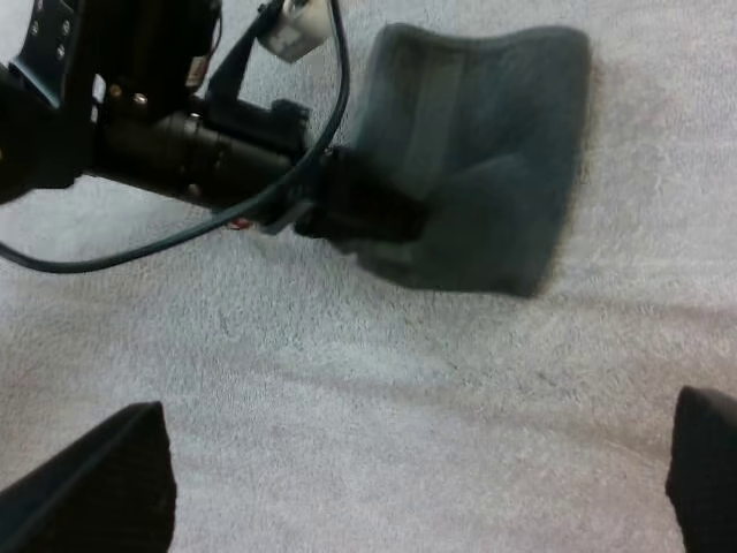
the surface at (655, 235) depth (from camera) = 38.4 centimeters.
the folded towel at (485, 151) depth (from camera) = 43.1 centimeters.
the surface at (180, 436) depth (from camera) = 49.0 centimeters.
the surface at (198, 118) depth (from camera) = 32.2 centimeters.
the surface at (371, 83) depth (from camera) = 48.4 centimeters.
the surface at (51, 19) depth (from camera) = 28.6 centimeters.
